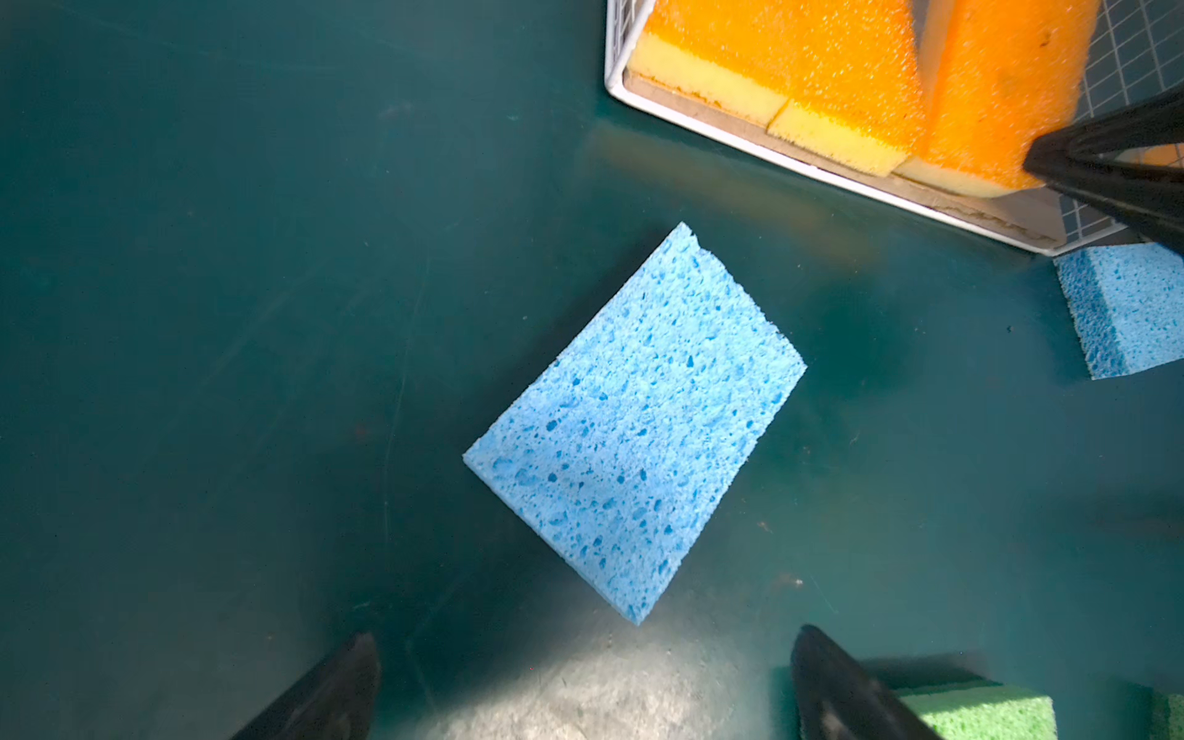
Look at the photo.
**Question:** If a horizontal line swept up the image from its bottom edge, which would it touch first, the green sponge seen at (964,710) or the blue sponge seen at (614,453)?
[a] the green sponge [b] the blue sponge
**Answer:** a

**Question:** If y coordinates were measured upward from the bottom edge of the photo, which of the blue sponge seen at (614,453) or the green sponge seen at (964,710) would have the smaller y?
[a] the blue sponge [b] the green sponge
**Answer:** b

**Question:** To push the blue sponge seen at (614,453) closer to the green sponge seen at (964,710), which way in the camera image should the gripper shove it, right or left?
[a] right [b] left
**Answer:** a

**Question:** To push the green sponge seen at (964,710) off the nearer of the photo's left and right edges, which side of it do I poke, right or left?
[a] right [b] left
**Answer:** b

